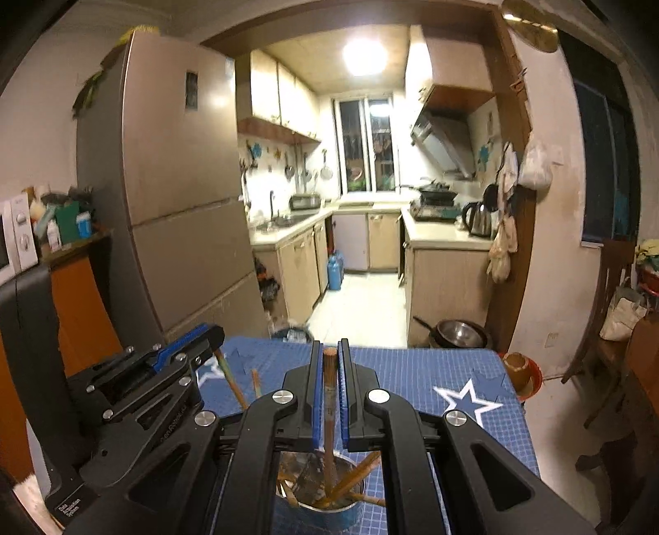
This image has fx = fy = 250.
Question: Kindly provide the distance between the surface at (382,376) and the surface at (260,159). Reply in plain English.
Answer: approx 2.388 m

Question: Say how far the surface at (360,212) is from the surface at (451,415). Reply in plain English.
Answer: Somewhere around 2.810 m.

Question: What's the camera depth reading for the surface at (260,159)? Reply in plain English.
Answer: The camera is 2.275 m from the surface at (260,159).

